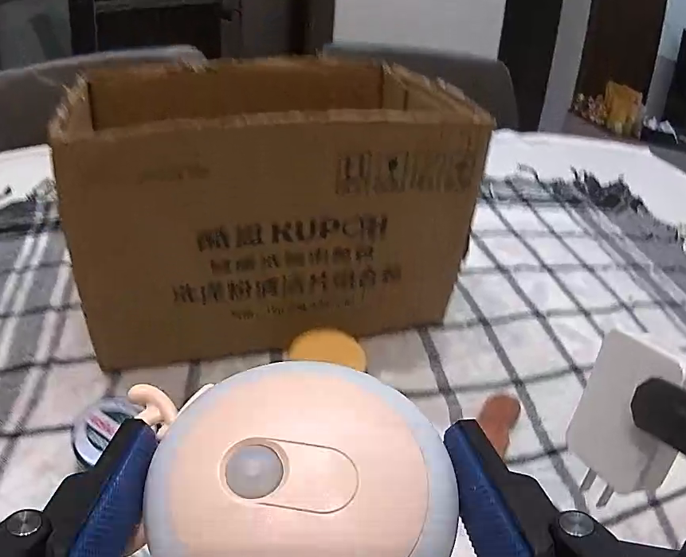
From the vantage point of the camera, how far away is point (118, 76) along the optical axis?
0.975 ft

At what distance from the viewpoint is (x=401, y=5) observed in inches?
53.43

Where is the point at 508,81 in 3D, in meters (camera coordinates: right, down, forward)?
(0.305, -0.358, 0.806)

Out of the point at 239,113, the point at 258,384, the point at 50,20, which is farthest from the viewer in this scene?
the point at 50,20

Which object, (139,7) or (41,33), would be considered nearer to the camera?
(41,33)

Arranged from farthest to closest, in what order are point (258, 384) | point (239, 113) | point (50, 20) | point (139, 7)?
1. point (139, 7)
2. point (50, 20)
3. point (239, 113)
4. point (258, 384)

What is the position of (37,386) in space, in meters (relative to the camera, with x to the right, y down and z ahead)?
(-0.186, 0.065, 0.253)

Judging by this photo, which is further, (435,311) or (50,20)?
(50,20)

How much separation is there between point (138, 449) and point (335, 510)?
0.046 meters

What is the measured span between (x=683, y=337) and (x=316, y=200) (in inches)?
13.91

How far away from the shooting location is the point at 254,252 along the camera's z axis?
0.252m

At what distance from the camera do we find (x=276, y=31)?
4.979 feet

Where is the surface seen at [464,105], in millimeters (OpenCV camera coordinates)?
(76, -107, 283)

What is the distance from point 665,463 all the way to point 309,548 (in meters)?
0.142

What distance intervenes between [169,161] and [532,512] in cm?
19.7

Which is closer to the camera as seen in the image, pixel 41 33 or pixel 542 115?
pixel 41 33

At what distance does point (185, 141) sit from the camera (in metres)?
0.205

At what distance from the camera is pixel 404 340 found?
326 mm

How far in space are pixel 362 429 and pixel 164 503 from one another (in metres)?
0.044

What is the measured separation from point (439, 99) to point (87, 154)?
0.722 feet

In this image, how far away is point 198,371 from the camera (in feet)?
0.934

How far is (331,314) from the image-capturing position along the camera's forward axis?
0.298 meters

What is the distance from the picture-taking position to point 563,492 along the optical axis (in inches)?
9.28
